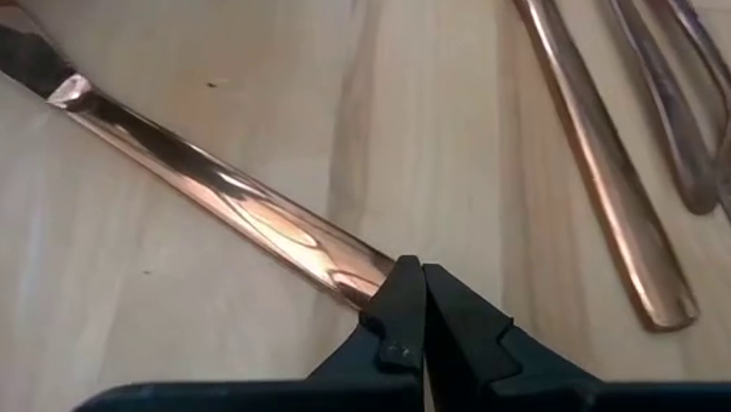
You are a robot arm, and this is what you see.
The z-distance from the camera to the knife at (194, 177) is 0.13 m.
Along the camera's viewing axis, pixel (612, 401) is 0.03 m out.
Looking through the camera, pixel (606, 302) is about 0.12 m away.
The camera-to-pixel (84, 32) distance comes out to 0.15 m.
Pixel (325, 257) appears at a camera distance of 0.13 m.
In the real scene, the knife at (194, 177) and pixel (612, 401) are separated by 0.12 m, point to point.
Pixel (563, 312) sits 0.12 m from the camera.
